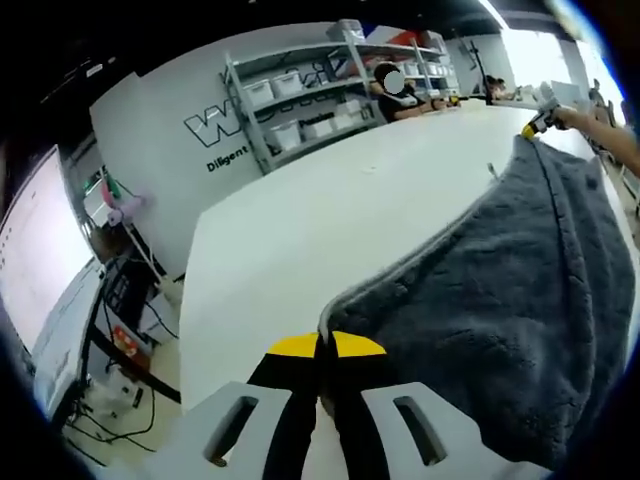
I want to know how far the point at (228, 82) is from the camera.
Close to 1812 mm.

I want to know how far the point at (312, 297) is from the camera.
Close to 213 mm.

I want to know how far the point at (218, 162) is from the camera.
Close to 2183 mm.

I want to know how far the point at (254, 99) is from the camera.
Close to 1633 mm.

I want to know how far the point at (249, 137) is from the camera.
Close to 2258 mm.

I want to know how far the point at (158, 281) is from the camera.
Close to 1734 mm.

